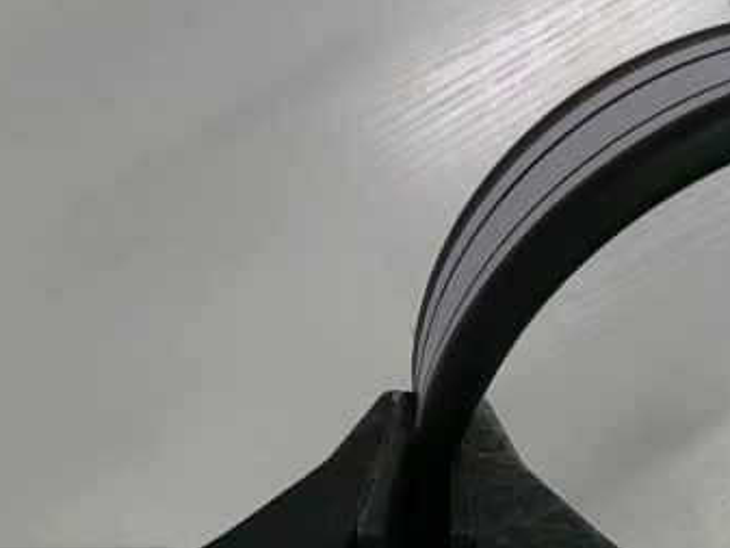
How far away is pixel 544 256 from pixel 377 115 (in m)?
0.274

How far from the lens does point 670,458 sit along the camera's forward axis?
34.0cm

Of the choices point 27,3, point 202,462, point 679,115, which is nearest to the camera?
point 679,115

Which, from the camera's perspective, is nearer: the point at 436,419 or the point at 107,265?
the point at 436,419

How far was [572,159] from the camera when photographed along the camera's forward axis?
10.9 centimetres

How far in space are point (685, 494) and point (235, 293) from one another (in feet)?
0.684

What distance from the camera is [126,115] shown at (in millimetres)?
382

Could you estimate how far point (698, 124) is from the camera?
0.313 ft

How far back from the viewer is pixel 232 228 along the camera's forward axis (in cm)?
37.2

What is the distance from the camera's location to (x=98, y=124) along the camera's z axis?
38.3 centimetres

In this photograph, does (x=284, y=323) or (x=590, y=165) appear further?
(x=284, y=323)

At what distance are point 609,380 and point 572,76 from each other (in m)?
0.130

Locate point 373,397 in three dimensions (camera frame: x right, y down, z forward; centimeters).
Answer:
(0.4, 5.2, 35.8)

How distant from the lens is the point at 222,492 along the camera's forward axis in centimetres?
36.3

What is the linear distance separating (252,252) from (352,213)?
4.6 centimetres

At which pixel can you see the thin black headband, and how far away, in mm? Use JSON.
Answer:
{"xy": [635, 111], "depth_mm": 108}

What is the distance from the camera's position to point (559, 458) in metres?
0.346

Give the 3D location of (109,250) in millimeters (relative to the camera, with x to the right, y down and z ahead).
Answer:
(-108, -10, 378)
